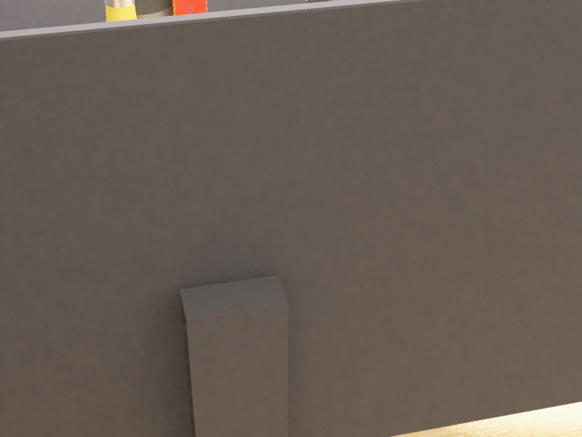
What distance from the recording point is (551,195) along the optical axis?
0.544 metres

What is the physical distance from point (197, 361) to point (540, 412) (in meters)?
0.408

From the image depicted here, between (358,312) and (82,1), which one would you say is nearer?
(358,312)

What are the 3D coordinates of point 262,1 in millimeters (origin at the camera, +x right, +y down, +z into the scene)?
(-72, -556, 2443)

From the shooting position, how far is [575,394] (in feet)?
2.166

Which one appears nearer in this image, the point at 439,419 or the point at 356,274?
the point at 356,274

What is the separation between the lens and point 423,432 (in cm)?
80.0

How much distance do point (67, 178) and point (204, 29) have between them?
0.101 metres

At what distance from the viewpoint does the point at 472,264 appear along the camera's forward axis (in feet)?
1.845

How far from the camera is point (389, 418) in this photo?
0.629m

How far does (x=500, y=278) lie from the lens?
1.885 ft

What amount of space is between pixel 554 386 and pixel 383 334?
148mm

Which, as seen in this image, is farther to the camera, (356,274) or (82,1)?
(82,1)

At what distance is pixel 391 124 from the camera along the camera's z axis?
48.9cm

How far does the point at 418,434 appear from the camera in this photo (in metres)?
0.798

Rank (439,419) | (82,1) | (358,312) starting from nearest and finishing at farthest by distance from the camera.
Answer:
(358,312) → (439,419) → (82,1)

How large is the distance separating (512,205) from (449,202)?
0.129 feet

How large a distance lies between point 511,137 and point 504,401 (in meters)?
0.217

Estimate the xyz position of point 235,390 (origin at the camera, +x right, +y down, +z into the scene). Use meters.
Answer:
(-0.032, 0.097, 0.541)

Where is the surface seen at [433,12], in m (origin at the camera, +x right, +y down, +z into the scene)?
(0.068, -0.098, 0.456)

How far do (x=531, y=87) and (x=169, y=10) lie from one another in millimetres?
693

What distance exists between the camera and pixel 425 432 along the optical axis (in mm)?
800

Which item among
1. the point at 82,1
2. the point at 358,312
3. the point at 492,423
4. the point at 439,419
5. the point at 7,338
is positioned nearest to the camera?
the point at 7,338
